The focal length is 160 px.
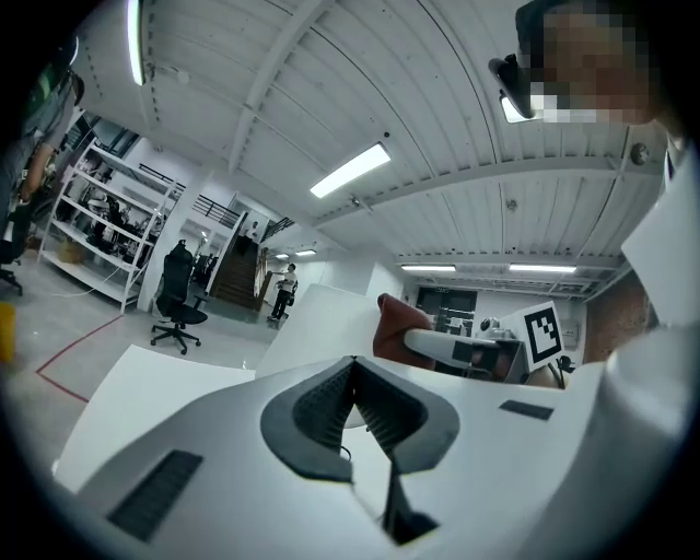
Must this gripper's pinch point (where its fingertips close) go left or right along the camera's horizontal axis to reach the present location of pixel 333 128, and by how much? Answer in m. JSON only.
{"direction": "left", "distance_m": 0.204}

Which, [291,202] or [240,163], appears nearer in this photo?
[240,163]

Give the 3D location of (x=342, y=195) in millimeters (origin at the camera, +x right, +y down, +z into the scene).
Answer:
(-126, -1406, 2615)

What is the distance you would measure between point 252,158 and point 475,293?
5808 mm

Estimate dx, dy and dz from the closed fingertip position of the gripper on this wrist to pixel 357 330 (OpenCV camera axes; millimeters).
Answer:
(1, 16, 98)

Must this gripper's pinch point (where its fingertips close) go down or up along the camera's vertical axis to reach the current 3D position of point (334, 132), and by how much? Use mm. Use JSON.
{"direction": "up", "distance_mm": 1737}

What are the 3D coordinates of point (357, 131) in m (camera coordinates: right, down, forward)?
(0.075, -1.616, 1.462)

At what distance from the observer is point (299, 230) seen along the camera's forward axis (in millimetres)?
4455

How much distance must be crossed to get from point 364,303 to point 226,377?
22.69 inches

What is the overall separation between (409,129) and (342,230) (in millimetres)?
2611

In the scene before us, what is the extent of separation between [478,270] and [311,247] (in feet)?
15.428

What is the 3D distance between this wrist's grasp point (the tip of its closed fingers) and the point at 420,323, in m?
0.108

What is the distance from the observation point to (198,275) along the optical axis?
434.4cm

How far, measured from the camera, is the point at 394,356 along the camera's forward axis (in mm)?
180

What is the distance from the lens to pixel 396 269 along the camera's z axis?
4.290 metres

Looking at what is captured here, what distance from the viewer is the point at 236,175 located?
2451 mm

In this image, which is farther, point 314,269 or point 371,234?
point 314,269

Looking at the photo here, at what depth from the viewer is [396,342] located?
185 mm

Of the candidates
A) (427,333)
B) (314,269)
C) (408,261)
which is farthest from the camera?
(314,269)

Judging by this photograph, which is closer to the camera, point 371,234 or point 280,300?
point 371,234

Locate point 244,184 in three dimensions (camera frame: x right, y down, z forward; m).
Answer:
(-2.026, -1.798, 2.584)

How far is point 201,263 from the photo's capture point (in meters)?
4.829

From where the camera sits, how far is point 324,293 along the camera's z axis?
0.233m

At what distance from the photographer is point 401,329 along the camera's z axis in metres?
0.185

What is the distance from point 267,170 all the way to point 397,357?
10.918 feet

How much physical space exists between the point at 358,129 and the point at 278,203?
2.276 metres

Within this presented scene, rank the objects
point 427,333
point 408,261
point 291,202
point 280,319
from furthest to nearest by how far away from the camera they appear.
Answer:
point 280,319, point 408,261, point 291,202, point 427,333
